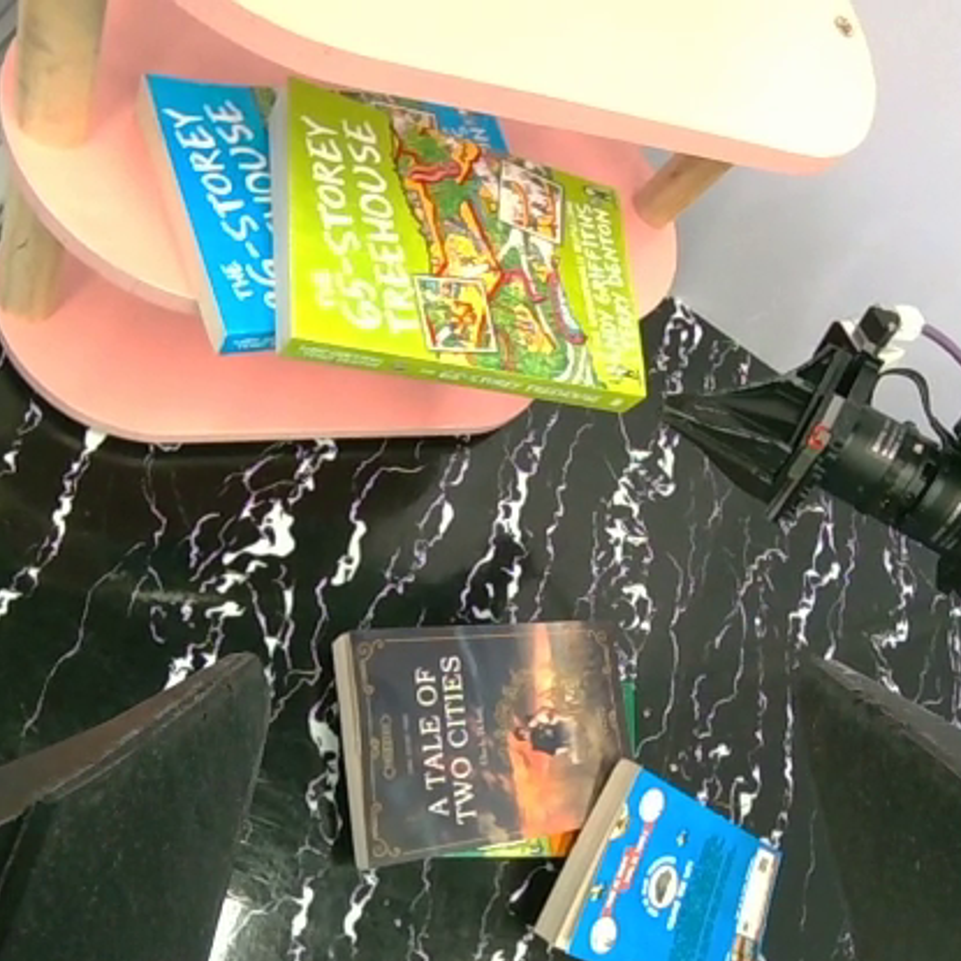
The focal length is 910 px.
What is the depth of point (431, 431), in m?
0.68
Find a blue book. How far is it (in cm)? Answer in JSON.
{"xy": [663, 892], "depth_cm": 63.8}
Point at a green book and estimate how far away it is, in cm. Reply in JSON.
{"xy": [441, 255], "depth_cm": 44.4}
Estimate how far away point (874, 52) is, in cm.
64.5
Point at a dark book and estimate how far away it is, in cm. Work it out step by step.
Location: (482, 730)
Edge pixels: (474, 629), (496, 843)
Size in pixels = √((496 - 474)² + (843 - 629)²) = 215 px
Actual size ≈ 14.2 cm
Distance from the camera = focal length × actual size / size in pixels = 910 × 14.2 / 215 = 60.1 cm
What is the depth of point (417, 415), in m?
0.67
